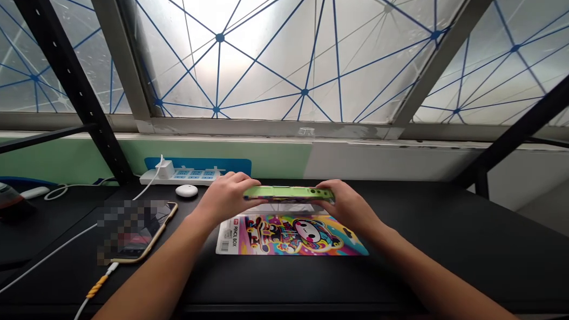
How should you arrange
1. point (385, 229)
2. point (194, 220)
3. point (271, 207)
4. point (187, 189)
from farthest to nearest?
point (271, 207) > point (187, 189) > point (385, 229) > point (194, 220)

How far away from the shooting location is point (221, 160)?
54.1 cm

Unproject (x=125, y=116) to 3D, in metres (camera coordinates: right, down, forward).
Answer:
(-0.530, -0.198, 0.475)

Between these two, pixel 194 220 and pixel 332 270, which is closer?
pixel 194 220

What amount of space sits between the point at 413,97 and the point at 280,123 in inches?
15.82

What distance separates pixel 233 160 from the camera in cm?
54.4

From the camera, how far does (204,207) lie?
0.856ft

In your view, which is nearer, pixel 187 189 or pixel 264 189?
pixel 264 189

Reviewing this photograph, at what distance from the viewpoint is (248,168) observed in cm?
56.1

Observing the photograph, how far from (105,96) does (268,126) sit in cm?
52.8

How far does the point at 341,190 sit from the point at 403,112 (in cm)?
48.0

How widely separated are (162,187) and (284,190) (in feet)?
1.201

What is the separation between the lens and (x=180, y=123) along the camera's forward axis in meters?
0.489

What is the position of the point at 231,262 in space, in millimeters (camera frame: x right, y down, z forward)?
(-98, 254, 301)

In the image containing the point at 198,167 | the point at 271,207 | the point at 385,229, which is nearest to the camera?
the point at 385,229

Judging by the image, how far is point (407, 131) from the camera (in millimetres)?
735

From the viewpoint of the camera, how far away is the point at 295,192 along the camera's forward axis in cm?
36.5

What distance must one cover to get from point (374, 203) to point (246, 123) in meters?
0.615

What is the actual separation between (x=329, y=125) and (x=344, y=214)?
405 mm

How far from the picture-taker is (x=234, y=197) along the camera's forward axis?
280 millimetres

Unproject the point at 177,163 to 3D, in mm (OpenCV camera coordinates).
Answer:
(-354, 15, 505)

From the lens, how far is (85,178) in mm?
457

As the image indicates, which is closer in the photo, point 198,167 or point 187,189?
point 187,189
